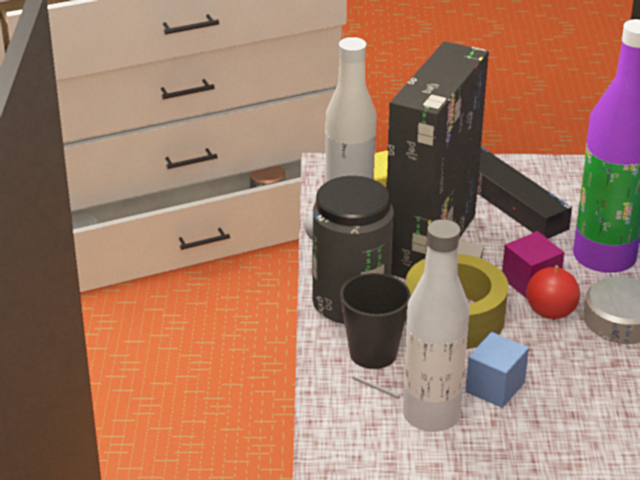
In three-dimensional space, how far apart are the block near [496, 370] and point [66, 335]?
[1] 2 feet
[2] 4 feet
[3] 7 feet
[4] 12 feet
1
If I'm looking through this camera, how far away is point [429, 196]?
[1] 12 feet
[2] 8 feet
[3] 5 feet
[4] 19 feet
3
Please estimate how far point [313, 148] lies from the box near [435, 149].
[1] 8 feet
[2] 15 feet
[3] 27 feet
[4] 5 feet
4
